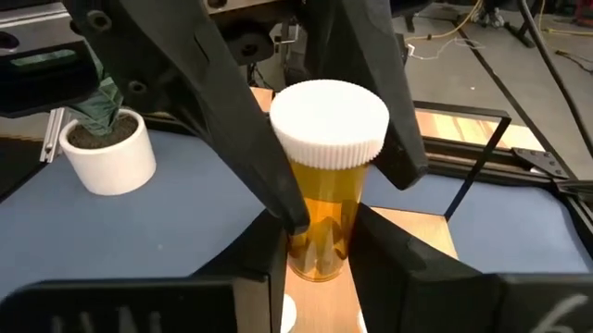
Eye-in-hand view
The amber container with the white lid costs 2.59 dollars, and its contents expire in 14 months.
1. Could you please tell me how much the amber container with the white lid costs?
The amber container with the white lid costs 2.59 dollars.
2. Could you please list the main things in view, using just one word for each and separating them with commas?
bottle, plant, pot, gripper, cable
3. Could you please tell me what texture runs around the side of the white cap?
Fine vertical ridges
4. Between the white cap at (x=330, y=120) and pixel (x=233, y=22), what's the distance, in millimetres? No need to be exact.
75
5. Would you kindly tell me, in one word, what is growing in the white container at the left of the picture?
Plant
